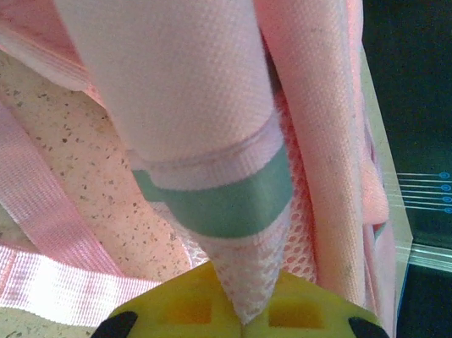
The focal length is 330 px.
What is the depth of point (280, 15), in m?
0.060
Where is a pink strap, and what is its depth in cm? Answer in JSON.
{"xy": [14, 278], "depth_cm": 15.6}
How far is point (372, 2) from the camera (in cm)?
46.0
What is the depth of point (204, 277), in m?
0.079
